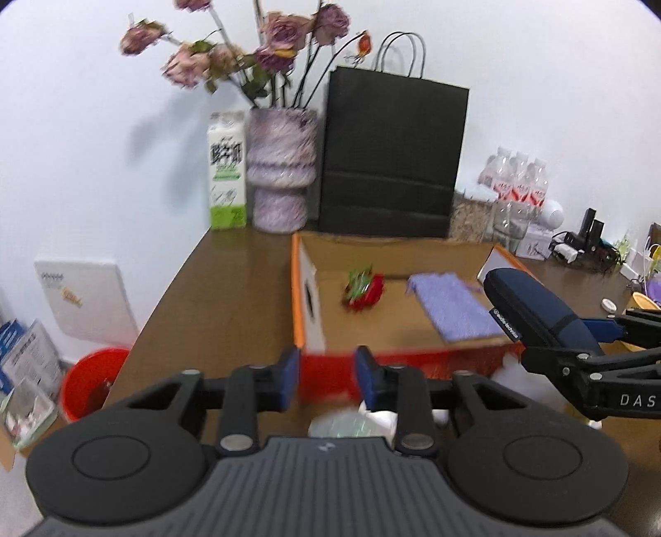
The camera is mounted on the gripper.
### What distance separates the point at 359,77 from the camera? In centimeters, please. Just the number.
46.0

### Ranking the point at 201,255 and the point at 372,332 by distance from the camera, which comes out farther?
point at 201,255

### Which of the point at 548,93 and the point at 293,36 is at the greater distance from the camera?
point at 548,93

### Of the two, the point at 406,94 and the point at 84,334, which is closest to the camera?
point at 406,94

